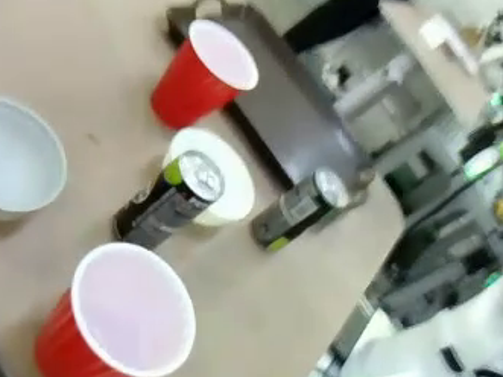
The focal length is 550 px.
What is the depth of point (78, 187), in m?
0.523
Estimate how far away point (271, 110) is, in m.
0.828
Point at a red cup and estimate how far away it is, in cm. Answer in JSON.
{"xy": [211, 69], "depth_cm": 56.6}
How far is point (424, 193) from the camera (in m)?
2.487
